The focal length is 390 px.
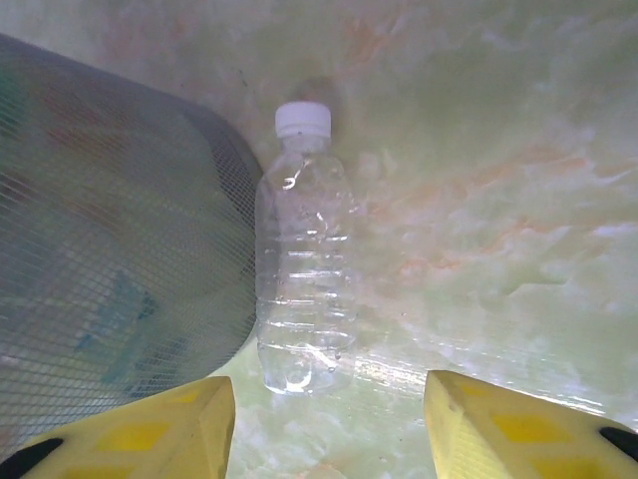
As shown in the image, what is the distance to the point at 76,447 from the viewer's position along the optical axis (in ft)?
0.20

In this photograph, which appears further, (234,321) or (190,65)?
(190,65)

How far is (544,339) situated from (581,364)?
0.02 m

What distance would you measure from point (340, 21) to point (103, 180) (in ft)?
0.52

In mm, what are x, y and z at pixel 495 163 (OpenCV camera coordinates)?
(89, -39, 198)

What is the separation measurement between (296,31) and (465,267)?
0.17m

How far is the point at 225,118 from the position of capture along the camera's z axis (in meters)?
0.27

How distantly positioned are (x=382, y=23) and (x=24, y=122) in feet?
0.58

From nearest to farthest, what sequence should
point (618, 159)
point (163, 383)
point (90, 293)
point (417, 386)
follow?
point (90, 293), point (618, 159), point (163, 383), point (417, 386)

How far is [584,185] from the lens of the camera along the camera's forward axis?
0.18 m

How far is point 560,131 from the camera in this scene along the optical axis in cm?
18.4

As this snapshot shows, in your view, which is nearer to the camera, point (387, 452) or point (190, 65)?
point (387, 452)

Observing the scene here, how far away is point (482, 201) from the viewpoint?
7.96 inches

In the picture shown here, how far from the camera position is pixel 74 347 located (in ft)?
0.47

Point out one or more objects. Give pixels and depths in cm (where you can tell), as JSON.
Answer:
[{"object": "clear white-capped bottle", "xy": [304, 269]}, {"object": "bin wall", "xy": [100, 249], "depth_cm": 15.3}]

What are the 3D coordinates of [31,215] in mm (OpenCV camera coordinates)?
(-100, -9, 133)

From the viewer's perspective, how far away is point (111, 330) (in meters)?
0.16

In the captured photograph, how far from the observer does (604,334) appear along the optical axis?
185mm
